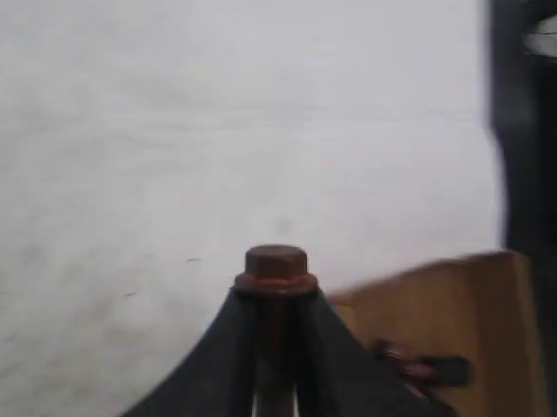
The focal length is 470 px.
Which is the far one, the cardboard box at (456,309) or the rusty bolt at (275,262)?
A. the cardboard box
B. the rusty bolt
A
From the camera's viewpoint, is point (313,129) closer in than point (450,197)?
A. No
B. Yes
B
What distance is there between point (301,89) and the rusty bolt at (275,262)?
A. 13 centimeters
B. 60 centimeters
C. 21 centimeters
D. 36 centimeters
C
